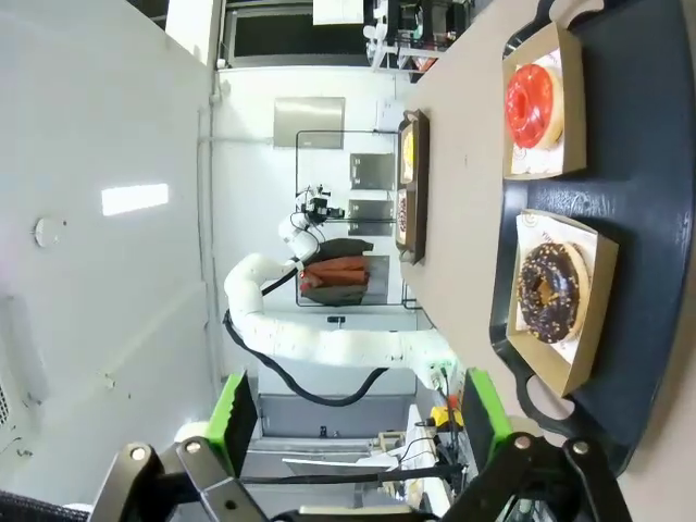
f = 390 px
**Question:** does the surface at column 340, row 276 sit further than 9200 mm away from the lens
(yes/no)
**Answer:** No.

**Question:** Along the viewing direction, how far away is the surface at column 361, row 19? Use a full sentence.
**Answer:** The surface at column 361, row 19 has a depth from the camera of 270.9 cm.

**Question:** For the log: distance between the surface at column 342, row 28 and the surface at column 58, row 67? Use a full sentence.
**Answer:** From the surface at column 342, row 28 to the surface at column 58, row 67 it is 340.9 cm.

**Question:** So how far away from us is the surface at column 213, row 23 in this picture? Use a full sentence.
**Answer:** Seen from the camera, the surface at column 213, row 23 lies at a depth of 376.7 cm.

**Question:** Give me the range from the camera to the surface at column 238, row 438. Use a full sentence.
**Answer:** In camera coordinates, the surface at column 238, row 438 has a depth of 11.3 cm.

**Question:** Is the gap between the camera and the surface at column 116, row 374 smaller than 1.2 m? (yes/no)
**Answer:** No.

